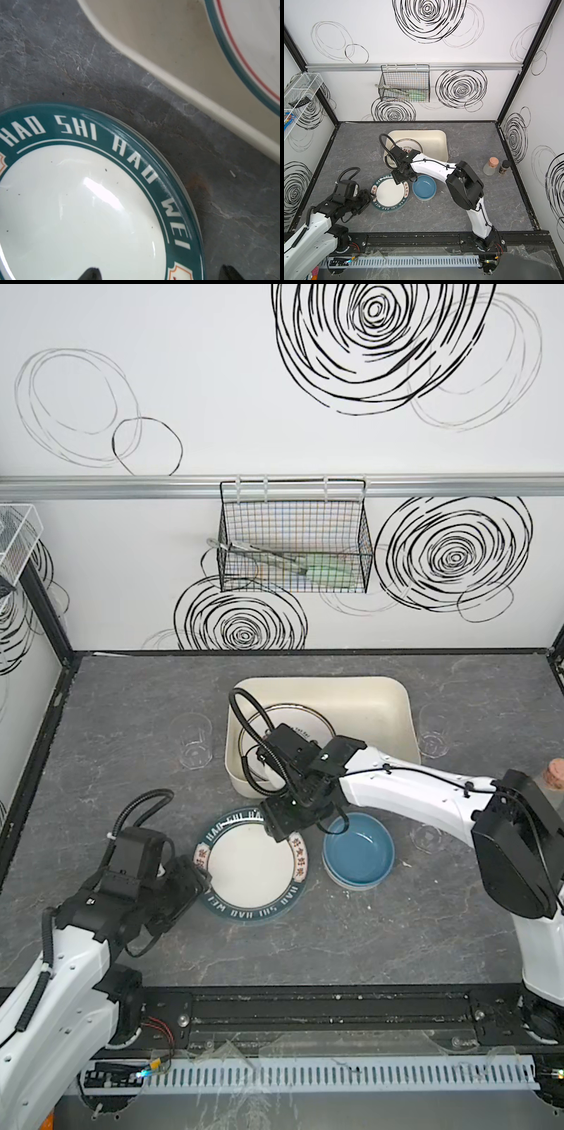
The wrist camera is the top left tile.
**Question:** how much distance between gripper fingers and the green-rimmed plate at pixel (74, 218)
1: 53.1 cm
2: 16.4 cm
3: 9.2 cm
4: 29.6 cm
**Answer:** 3

